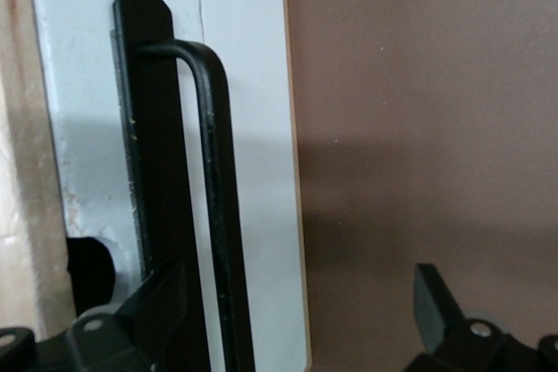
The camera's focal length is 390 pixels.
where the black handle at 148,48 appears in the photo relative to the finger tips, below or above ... above
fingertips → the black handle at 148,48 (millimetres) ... 115
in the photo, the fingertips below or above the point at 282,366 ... above
